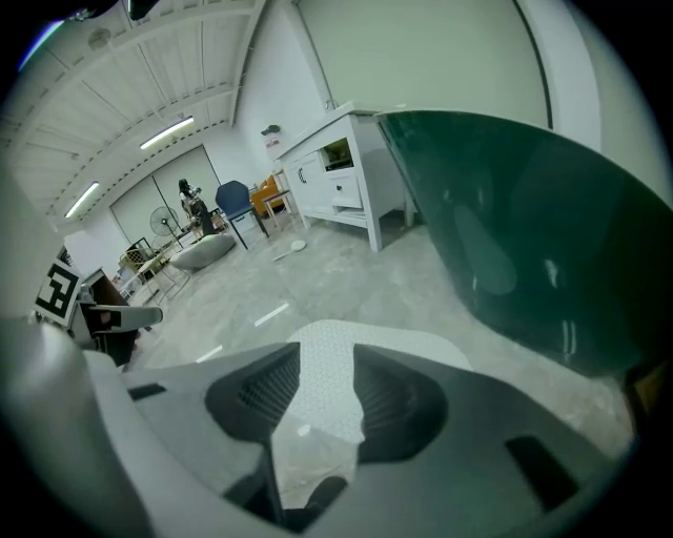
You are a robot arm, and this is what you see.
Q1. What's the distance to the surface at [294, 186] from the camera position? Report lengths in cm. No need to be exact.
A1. 134 cm.

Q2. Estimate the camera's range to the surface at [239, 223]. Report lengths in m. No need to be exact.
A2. 2.70 m.

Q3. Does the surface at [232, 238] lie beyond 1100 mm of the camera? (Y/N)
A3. Y.

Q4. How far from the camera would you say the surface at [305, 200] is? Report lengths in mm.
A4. 1330 mm.

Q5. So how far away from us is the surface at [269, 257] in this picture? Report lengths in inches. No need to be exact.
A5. 53 in.

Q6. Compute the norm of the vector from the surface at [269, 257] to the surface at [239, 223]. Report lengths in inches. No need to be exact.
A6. 77 in.

